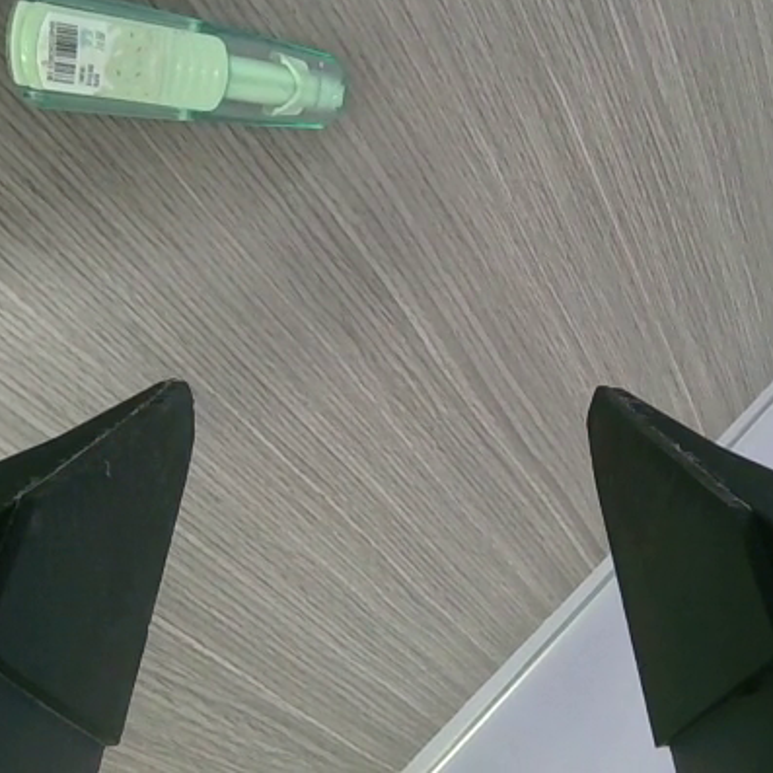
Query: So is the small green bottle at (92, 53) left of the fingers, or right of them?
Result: left
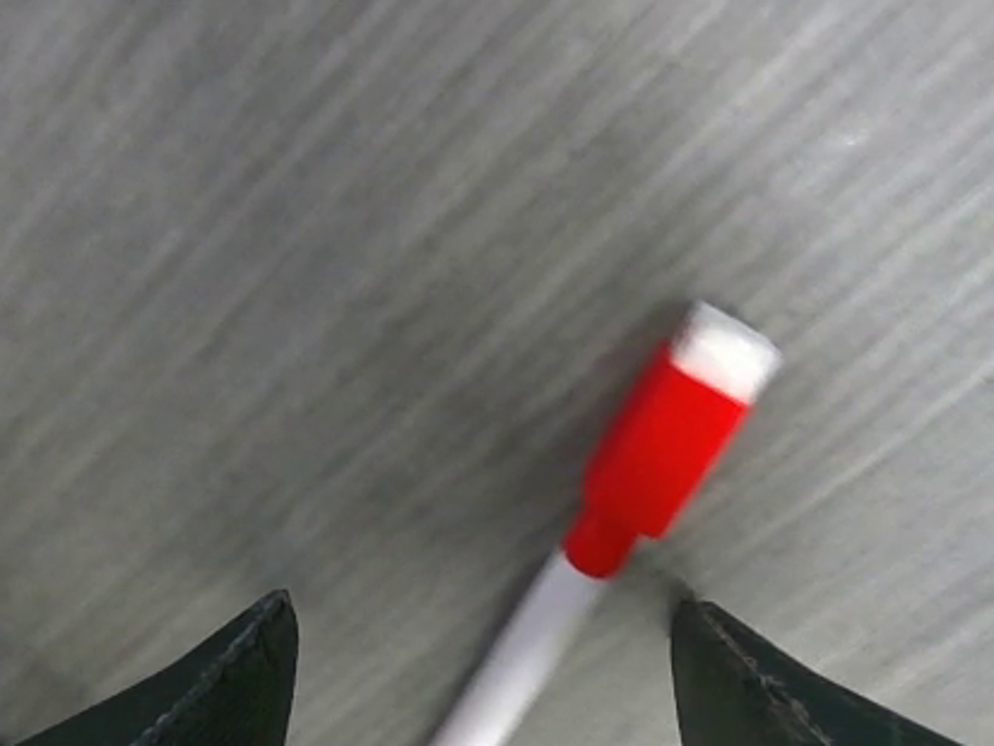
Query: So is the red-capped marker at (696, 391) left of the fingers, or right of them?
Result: right
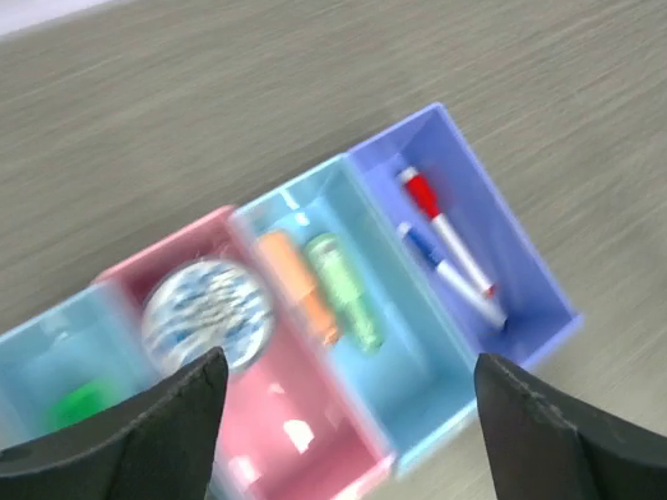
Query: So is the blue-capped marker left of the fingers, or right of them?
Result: right
